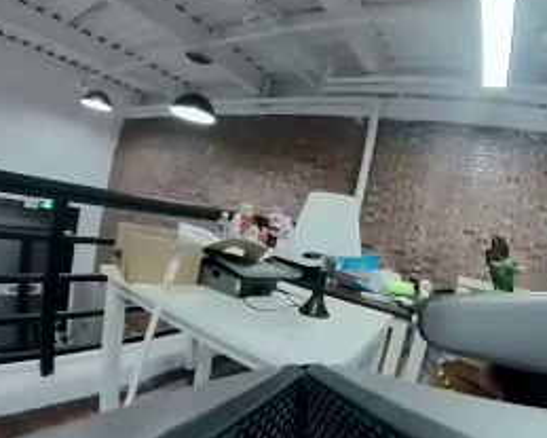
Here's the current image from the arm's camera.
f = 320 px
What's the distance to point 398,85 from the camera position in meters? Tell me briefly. Estimated at 3.09 meters.
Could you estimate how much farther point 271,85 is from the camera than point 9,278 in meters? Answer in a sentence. That's about 3.44 meters.
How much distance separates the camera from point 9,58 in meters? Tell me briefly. Somewhere near 4.19 meters.
